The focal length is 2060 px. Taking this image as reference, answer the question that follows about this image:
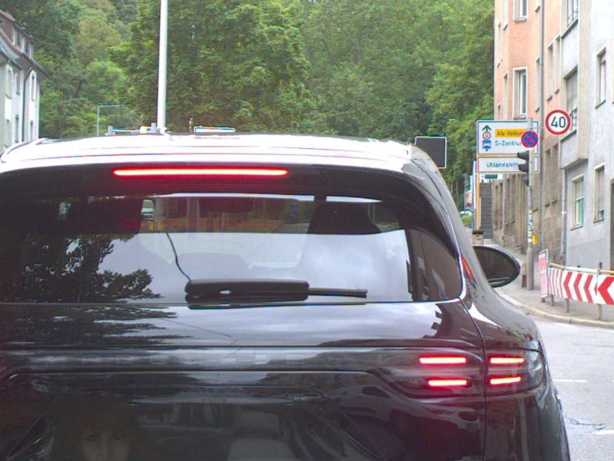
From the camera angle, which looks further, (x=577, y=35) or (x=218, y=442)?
(x=577, y=35)

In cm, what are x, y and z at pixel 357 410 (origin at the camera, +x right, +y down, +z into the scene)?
(12, 42, 484)

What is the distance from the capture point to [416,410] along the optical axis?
16.3ft

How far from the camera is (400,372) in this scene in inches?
195

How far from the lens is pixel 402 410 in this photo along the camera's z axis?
4.89m

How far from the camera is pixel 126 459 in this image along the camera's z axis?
16.1 ft

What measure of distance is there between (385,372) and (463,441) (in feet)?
0.81

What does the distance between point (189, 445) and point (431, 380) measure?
1.98 feet

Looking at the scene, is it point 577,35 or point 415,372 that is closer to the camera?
point 415,372

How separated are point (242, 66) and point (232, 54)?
1.91ft

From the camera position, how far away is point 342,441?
15.9 ft

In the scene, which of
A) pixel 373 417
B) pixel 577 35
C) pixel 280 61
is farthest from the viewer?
pixel 280 61

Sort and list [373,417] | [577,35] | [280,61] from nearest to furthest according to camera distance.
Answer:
[373,417] < [577,35] < [280,61]

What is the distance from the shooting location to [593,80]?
52.7m

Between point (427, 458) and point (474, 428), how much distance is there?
14 cm

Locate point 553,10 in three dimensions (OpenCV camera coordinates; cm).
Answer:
(749, -664, 6270)

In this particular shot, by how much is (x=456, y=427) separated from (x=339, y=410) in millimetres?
282

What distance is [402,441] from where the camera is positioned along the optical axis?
491 cm

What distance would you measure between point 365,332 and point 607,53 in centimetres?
4592

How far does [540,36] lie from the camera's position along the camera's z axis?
6446 cm

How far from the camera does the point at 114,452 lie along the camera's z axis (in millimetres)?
4918

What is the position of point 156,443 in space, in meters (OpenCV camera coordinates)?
(-0.35, 0.50, 4.86)

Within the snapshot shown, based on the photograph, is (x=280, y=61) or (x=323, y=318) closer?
(x=323, y=318)
